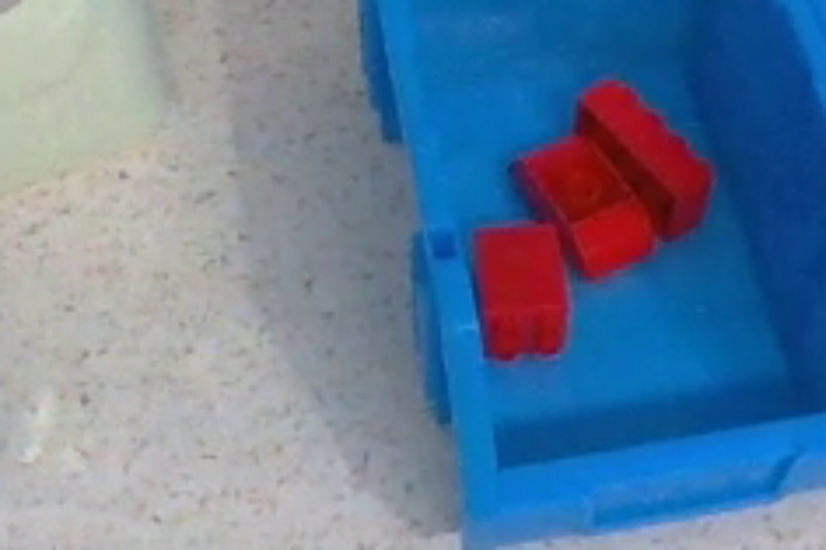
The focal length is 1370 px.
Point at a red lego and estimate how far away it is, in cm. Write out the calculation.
Location: (516, 257)
Opposite edges: (519, 225), (519, 355)
Apparent span = 355 - 225 = 130 px
Actual span ≈ 4.9 cm
Distance from the camera = focal length * actual span / apparent span = 1370 * 4.9 / 130 = 51.6 cm
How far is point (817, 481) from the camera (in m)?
0.467
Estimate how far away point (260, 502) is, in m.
0.489
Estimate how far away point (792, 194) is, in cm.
49.9
